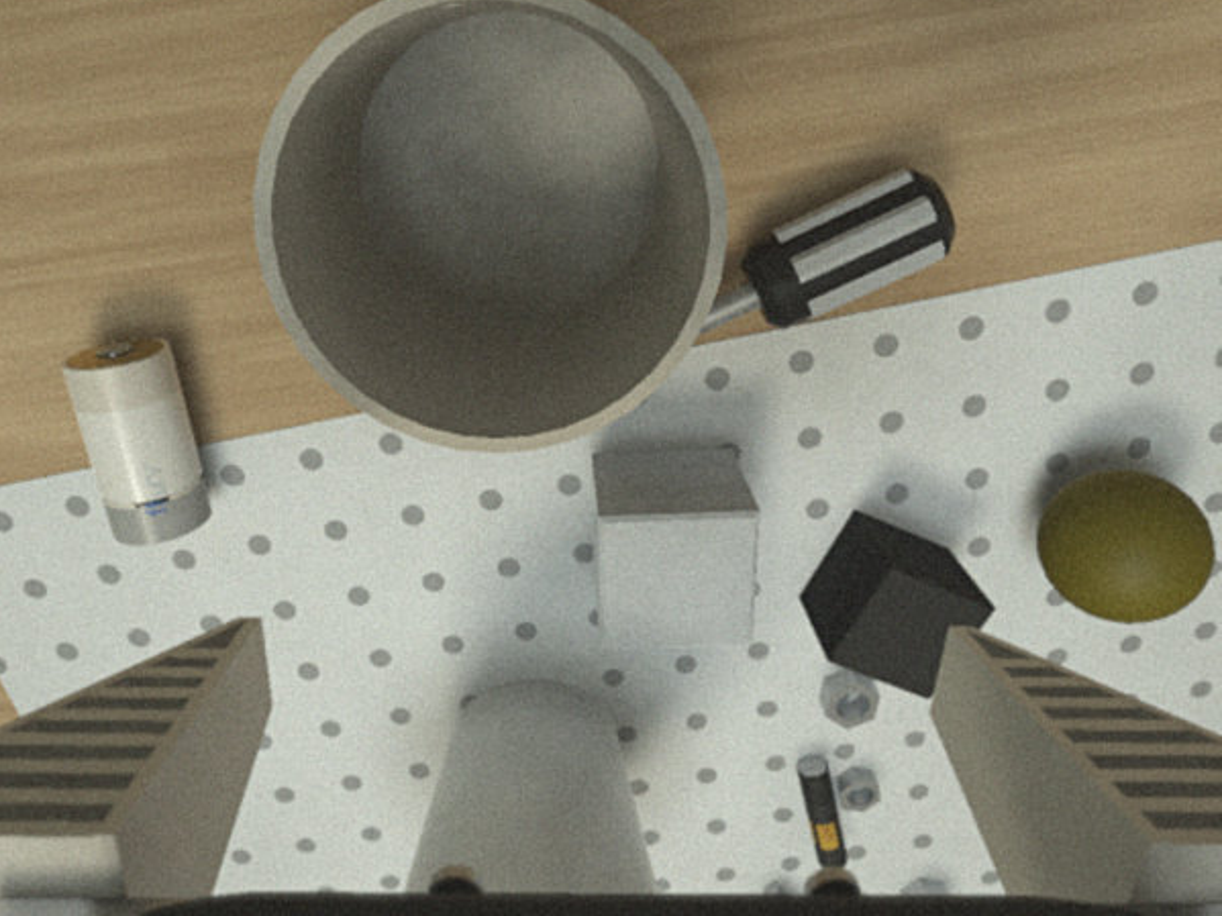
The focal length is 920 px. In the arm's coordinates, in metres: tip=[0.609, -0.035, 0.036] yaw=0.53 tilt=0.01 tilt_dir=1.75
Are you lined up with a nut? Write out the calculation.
Nut: pixel (851, 708)
Where the gripper would land: (579, 389)
Gap right in the image ≈ 0.093 m
Gap up in the image ≈ -0.114 m
Image right, in the arm's axes = (cos(yaw), sin(yaw)) = (cos(0.53), sin(0.53)) = (0.863, 0.506)
Image up, in the arm's axes = (-sin(yaw), cos(yaw)) = (-0.506, 0.863)
Move = gap right × image right + gap up × image up = 0.093 × (0.863, 0.506) + (-0.114) × (-0.506, 0.863) = (0.138, -0.051) m
Goal = tip + move = (0.609, -0.035) + (0.138, -0.051) = (0.747, -0.086) m
Length of the move = √(0.138² + (-0.051)²) = 0.147 m
Lined up (within 0.02 m)? 0.147 ≥ 0.02, so no
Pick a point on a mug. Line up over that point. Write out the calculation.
Mug: pixel (490, 211)
Where the gripper would land: (579, 389)
Gap right in the image ≈ -0.023 m
Gap up in the image ≈ 0.044 m
Image right, in the arm's axes = (cos(yaw), sin(yaw)) = (cos(0.53), sin(0.53)) = (0.863, 0.506)
Image up, in the arm's axes = (-sin(yaw), cos(yaw)) = (-0.506, 0.863)
Move = gap right × image right + gap up × image up = -0.023 × (0.863, 0.506) + 0.044 × (-0.506, 0.863) = (-0.042, 0.026) m
Goal = tip + move = (0.609, -0.035) + (-0.042, 0.026) = (0.567, -0.009) m
Length of the move = √((-0.042)² + 0.026²) = 0.049 m
Already lined up (within 0.02 m)? 0.049 ≥ 0.02, so no
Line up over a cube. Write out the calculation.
Cube: pixel (674, 549)
Where the gripper would land: (579, 389)
Gap right in the image ≈ 0.025 m
Gap up in the image ≈ -0.033 m
Image right, in the arm's axes = (cos(yaw), sin(yaw)) = (cos(0.53), sin(0.53)) = (0.863, 0.506)
Image up, in the arm's axes = (-sin(yaw), cos(yaw)) = (-0.506, 0.863)
Move = gap right × image right + gap up × image up = 0.025 × (0.863, 0.506) + (-0.033) × (-0.506, 0.863) = (0.038, -0.016) m
Goal = tip + move = (0.609, -0.035) + (0.038, -0.016) = (0.647, -0.051) m
Length of the move = √(0.038² + (-0.016)²) = 0.041 m
Already lined up (within 0.02 m)? 0.041 ≥ 0.02, so no
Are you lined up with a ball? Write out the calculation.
Ball: pixel (1125, 545)
Where the gripper would land: (579, 389)
Gap right in the image ≈ 0.142 m
Gap up in the image ≈ -0.032 m
Image right, in the arm's axes = (cos(yaw), sin(yaw)) = (cos(0.53), sin(0.53)) = (0.863, 0.506)
Image up, in the arm's axes = (-sin(yaw), cos(yaw)) = (-0.506, 0.863)
Move = gap right × image right + gap up × image up = 0.142 × (0.863, 0.506) + (-0.032) × (-0.506, 0.863) = (0.139, 0.044) m
Goal = tip + move = (0.609, -0.035) + (0.139, 0.044) = (0.748, 0.009) m
Length of the move = √(0.139² + 0.044²) = 0.146 m
Lined up (within 0.02 m)? 0.146 ≥ 0.02, so no
